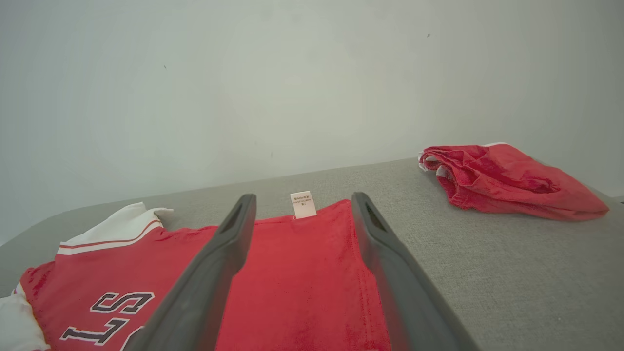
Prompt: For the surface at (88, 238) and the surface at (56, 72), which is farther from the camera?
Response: the surface at (56, 72)

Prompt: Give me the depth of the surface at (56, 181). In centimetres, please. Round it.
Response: about 67 centimetres

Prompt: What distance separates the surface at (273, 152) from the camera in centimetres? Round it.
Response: about 61 centimetres

